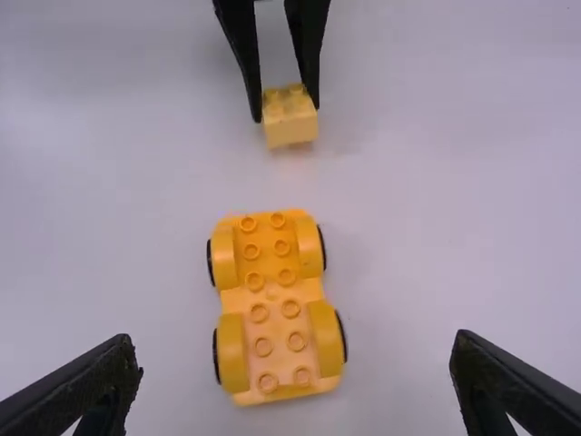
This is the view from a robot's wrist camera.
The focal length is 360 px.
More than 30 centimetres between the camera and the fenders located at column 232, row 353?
No.
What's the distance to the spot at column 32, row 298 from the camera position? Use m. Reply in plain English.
The camera is separated from the spot at column 32, row 298 by 0.194 metres.
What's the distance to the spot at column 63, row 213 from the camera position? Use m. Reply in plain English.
From the lens, the spot at column 63, row 213 is about 0.218 metres away.
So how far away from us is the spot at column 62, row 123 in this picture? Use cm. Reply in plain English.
Measured from the camera, the spot at column 62, row 123 is 25.2 centimetres away.
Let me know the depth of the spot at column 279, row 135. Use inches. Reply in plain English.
Along the camera's viewing axis, the spot at column 279, row 135 is 8.6 inches out.
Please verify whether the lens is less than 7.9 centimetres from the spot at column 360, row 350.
No.
